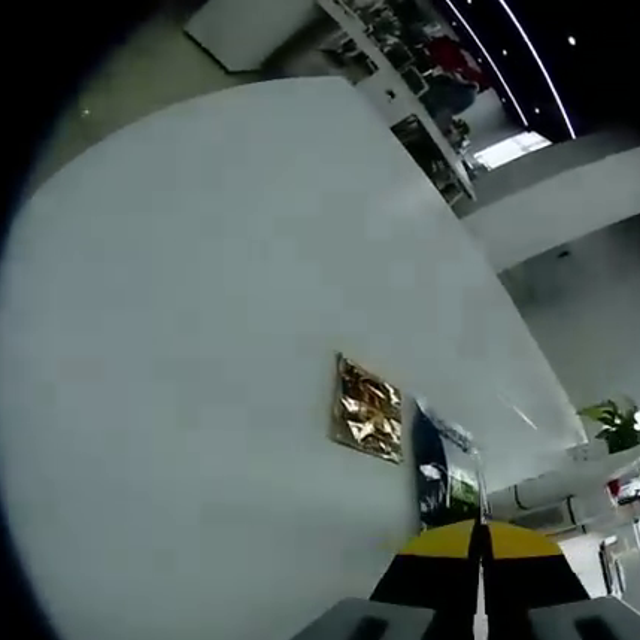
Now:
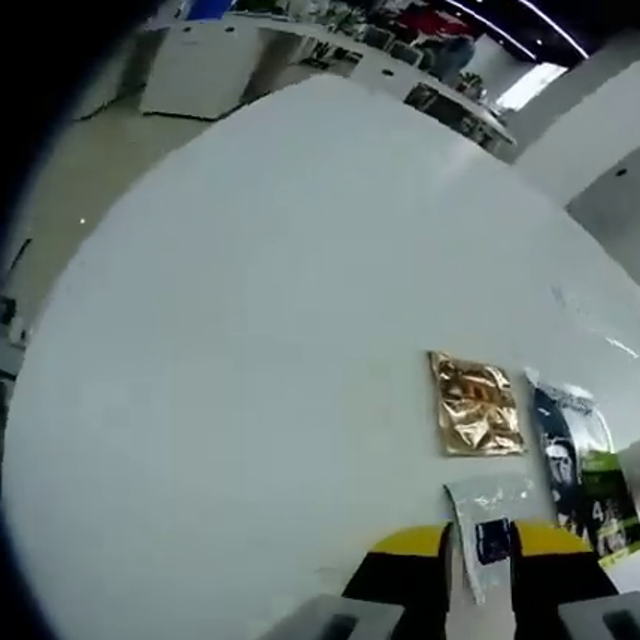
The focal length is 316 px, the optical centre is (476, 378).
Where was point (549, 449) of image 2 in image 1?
[424, 468]
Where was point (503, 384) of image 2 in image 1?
[395, 401]
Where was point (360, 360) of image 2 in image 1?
[283, 338]
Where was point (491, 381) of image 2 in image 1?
[385, 395]
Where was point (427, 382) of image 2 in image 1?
[331, 376]
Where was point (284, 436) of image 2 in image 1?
[208, 375]
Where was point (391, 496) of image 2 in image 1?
[280, 457]
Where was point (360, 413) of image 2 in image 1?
[272, 381]
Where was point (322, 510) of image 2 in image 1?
[222, 449]
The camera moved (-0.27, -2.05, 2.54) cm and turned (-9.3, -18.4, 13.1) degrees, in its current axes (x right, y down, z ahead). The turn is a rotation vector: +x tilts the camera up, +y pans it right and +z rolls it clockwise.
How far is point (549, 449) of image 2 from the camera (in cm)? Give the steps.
In image 1: (424, 468)
Lens distortion: small
Without the rotation = (424, 468) rotated by (9.3, 18.4, -13.1) degrees = (541, 413)
Disparity in y = 413 - 449 = -36 px
Pixels from centre = 413 - 378 = 35 px
Depth = (focal length · move down - pixels from centre · move ahead) / disparity = (316 · (-2.05) - 35 · 2.54) / (-36) = (-647.8 - 88.9) / (-36) = -736.7 / (-36) = 20.5 cm
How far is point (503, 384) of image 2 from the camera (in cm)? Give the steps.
In image 1: (395, 401)
Lens distortion: small
Without the rotation = (395, 401) rotated by (9.3, 18.4, -13.1) degrees = (499, 355)
Disparity in y = 355 - 384 = -29 px
Pixels from centre = 355 - 378 = -23 px
Depth = (focal length · move down - pixels from centre · move ahead) / disparity = (316 · (-2.05) - (-23) · 2.54) / (-29) = (-647.8 - (-58.42)) / (-29) = -589.38 / (-29) = 20.3 cm
